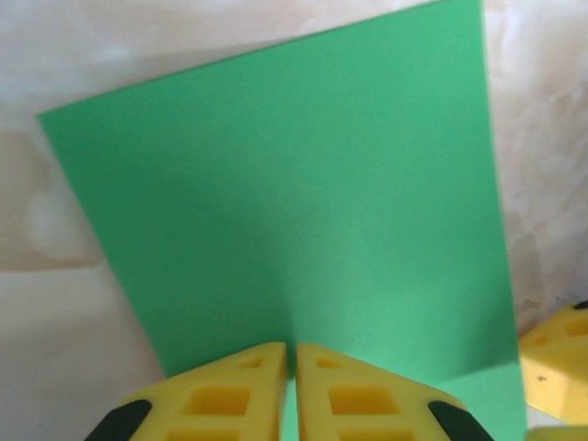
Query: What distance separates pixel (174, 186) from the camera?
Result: ~0.070 meters
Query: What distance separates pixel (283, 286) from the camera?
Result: ~0.087 meters
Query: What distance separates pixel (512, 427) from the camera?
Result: ~0.144 meters
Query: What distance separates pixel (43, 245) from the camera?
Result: ~0.063 meters
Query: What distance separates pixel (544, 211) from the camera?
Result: ~0.127 meters
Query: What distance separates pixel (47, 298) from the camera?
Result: ~0.066 meters
